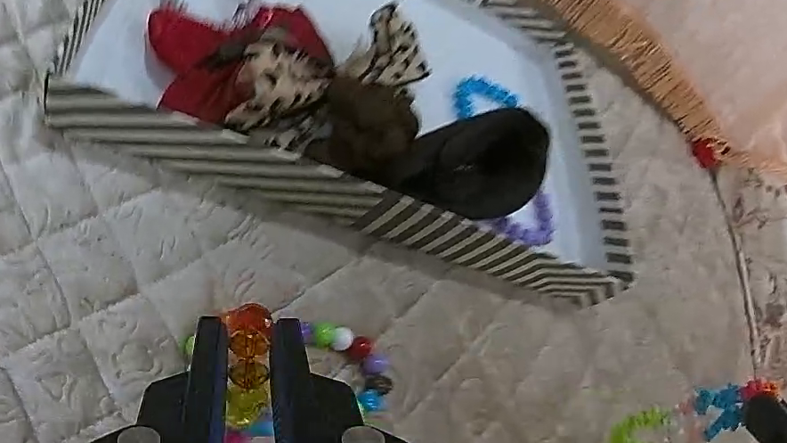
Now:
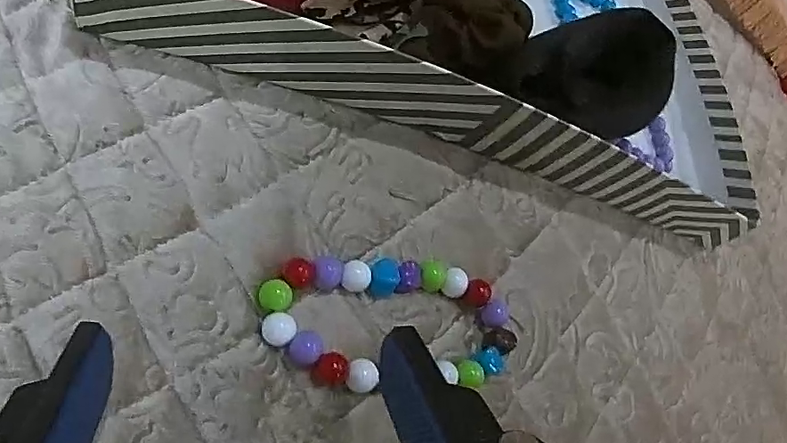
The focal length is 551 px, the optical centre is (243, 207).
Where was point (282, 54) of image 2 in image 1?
[208, 157]
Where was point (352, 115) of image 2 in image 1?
[263, 204]
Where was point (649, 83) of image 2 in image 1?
[521, 174]
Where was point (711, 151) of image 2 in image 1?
[594, 222]
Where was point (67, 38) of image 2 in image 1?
[36, 132]
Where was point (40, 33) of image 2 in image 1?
[14, 126]
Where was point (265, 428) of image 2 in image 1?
out of view
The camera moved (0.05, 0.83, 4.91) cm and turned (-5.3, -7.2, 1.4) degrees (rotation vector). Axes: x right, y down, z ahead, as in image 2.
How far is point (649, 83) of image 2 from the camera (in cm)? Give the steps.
In image 1: (521, 174)
Lens distortion: too large to triangulate
Depth ≈ 17.9 cm
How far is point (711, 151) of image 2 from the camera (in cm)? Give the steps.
In image 1: (594, 222)
Lens distortion: too large to triangulate
Depth ≈ 22.7 cm
